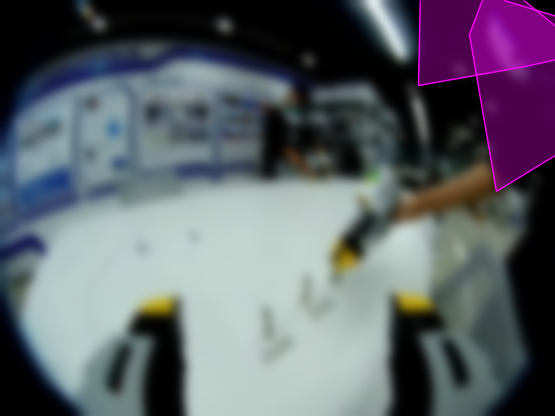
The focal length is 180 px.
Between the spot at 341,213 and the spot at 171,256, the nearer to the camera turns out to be the spot at 171,256.
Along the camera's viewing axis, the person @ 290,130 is 150.4 cm out.
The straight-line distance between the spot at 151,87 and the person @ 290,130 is 168.7 cm.
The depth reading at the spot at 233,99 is 207.9 cm.
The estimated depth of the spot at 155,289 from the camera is 28.0 cm.
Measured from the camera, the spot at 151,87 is 127.6 cm away.
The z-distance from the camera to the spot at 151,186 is 88.2 cm.
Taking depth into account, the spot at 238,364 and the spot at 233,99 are 264.0 cm apart.
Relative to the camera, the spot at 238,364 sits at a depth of 17.6 cm.
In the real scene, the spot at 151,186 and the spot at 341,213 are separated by 105.1 cm, point to point.
